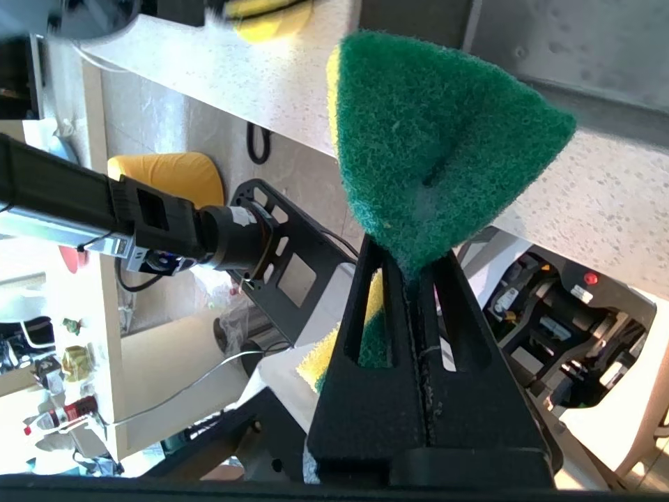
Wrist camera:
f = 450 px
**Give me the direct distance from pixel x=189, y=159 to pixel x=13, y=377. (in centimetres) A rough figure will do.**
about 274 centimetres

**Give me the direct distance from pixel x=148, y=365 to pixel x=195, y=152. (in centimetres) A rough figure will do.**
about 122 centimetres

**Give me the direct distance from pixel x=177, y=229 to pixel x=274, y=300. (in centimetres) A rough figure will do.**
about 18 centimetres

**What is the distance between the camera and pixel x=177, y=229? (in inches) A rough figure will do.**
about 20 inches

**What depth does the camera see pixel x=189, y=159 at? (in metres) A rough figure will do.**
about 2.34 metres

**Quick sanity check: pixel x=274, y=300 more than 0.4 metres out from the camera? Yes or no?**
yes

